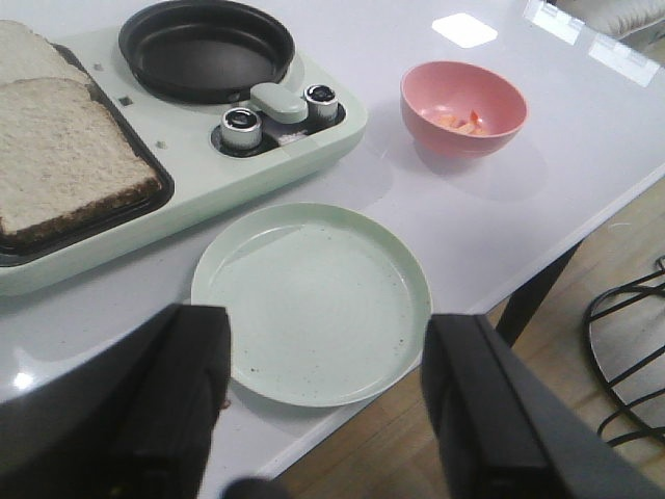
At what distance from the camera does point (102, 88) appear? 46.2 cm
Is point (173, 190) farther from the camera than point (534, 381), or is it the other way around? Point (173, 190)
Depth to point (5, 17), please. 62.0 cm
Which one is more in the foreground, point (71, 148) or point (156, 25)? Point (71, 148)
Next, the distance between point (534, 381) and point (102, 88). 47.0 cm
